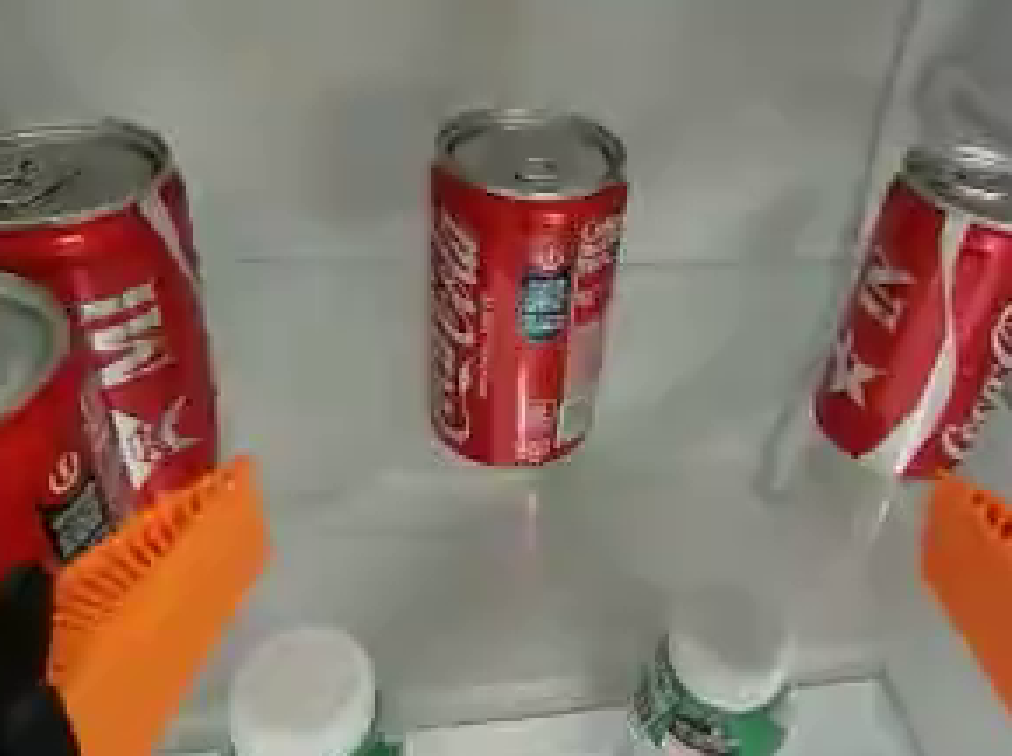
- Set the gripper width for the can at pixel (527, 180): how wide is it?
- The can at pixel (527, 180) measures 51 millimetres across.
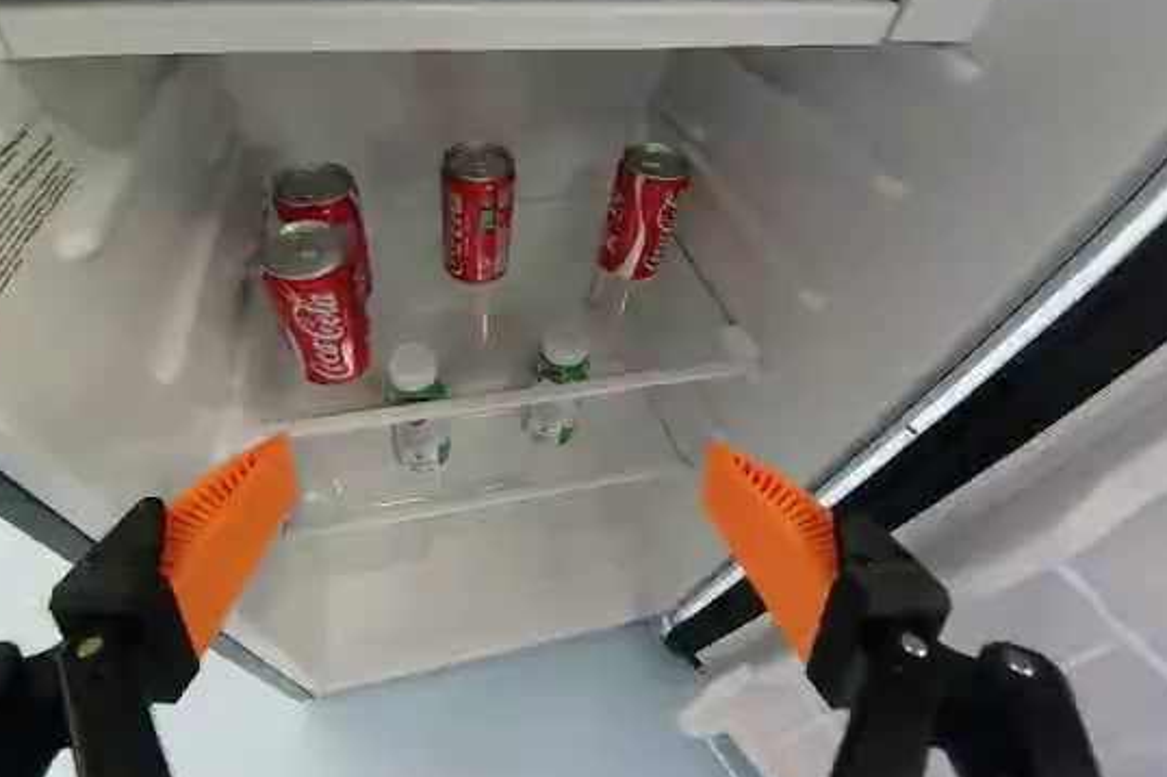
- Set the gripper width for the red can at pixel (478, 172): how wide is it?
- The red can at pixel (478, 172) measures 52 millimetres across.
